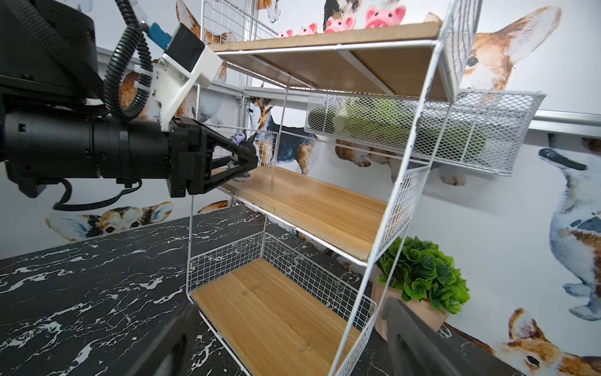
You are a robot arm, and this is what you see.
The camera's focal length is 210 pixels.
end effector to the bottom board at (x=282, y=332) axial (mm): 167
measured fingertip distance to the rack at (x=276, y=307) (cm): 36.7
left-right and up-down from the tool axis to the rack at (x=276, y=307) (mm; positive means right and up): [-33, -295]
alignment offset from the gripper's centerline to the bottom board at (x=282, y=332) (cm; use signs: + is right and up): [-1.8, -28.9]
